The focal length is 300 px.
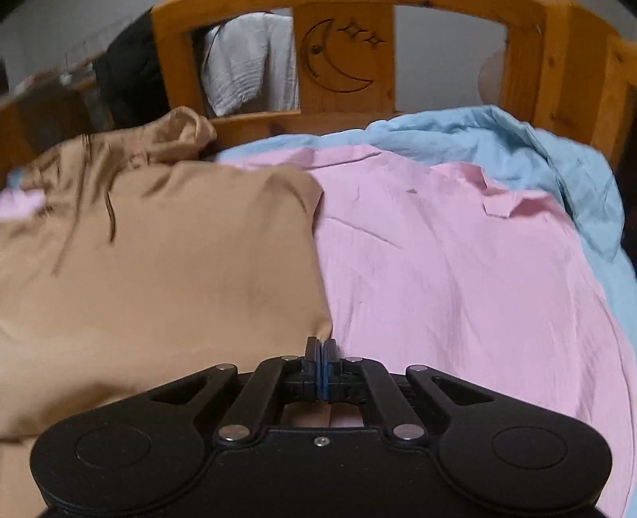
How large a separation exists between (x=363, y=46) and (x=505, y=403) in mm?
365

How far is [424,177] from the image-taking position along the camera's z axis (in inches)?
10.30

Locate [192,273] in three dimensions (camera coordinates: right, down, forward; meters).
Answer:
(-0.079, 0.000, 0.168)

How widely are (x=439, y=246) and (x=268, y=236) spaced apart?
0.408 feet

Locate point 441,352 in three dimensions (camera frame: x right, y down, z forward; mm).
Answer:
(66, 44, 152)

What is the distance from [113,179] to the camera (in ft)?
0.88

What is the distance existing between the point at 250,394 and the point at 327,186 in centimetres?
22.3

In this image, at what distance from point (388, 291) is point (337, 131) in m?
0.26

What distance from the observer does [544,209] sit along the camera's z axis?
220 millimetres

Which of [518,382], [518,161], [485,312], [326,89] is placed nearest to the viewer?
[518,382]

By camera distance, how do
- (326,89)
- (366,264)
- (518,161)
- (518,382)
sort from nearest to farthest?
(518,382), (366,264), (518,161), (326,89)

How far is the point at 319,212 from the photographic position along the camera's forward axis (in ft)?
0.79

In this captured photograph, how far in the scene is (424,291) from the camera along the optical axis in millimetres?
182

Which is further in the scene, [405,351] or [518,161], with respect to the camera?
[518,161]

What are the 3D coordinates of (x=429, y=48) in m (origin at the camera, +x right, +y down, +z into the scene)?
(0.132, -0.280, 0.272)

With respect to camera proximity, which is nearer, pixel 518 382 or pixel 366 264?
pixel 518 382

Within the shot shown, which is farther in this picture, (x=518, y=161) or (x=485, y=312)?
(x=518, y=161)

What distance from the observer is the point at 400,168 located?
0.27 meters

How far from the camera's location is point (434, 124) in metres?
0.31

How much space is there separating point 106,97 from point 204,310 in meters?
0.84

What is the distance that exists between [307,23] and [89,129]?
0.81 meters

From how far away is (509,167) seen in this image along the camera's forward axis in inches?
10.13

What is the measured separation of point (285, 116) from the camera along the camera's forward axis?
347 millimetres
